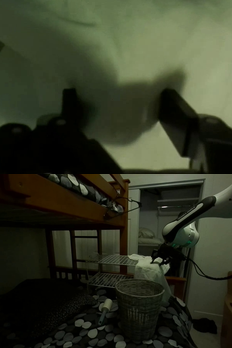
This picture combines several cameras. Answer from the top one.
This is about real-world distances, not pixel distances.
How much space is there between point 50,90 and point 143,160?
7.4cm

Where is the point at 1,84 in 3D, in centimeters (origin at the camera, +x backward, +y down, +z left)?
(-20.0, -0.1, 8.4)

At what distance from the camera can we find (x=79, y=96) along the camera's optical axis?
0.156m

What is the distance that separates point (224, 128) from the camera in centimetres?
13.1

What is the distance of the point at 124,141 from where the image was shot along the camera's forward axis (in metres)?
0.171

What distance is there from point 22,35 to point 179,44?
0.277 feet

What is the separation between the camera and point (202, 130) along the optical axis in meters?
0.126

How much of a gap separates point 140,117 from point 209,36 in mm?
58

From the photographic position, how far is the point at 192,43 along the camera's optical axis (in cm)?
16.2

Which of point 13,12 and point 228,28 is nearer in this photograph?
point 13,12

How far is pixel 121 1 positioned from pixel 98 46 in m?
0.027

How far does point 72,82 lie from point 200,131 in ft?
0.224

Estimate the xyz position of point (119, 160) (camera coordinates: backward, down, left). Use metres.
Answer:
(-0.177, 0.044, -0.002)

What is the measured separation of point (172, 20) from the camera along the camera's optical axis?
0.499 feet

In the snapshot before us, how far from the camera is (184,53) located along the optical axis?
162 millimetres

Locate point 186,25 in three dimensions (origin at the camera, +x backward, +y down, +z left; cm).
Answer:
(-15.7, -3.3, -3.6)

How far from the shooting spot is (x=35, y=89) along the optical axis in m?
0.189

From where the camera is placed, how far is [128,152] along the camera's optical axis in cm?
17.7

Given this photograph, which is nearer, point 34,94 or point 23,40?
point 23,40

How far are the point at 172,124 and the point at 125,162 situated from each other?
4.2cm

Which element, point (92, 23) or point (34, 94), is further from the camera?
point (34, 94)
